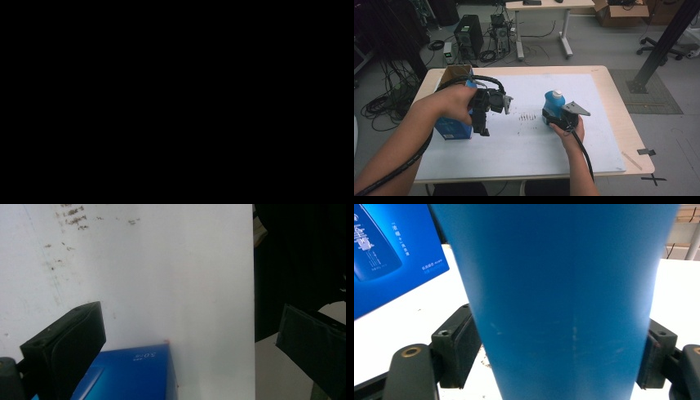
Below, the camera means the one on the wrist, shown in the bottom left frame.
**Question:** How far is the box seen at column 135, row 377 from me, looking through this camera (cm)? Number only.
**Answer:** 22.8

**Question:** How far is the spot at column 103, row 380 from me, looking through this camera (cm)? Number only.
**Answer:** 23.1

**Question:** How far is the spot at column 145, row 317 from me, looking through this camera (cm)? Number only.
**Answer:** 28.2

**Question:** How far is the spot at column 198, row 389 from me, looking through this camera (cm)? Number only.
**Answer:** 32.7

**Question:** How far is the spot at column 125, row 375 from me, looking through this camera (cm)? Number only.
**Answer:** 23.2

